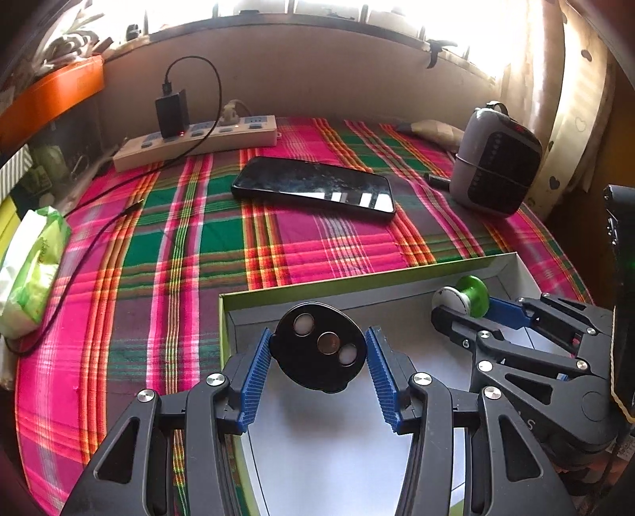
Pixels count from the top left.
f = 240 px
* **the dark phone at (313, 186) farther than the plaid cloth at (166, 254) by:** 54 millimetres
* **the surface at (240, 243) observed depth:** 186 millimetres
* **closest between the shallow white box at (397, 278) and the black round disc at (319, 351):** The black round disc
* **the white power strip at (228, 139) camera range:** 279 millimetres
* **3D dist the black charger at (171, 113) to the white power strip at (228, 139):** 98 millimetres
